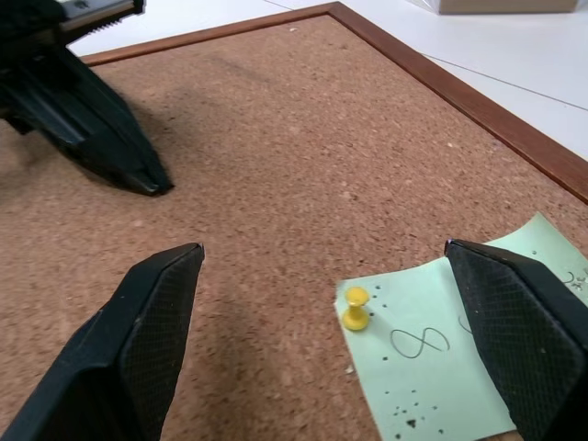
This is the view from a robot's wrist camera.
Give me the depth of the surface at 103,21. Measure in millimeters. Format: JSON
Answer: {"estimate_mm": 161}
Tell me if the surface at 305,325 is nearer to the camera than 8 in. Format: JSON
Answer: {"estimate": true}
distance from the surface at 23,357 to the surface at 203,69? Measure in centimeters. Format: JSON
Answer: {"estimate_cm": 19}
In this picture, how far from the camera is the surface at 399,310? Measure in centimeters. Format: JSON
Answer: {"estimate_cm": 11}
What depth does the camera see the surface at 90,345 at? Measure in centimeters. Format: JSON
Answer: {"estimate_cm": 6}
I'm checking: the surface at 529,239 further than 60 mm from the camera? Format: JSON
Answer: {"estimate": true}
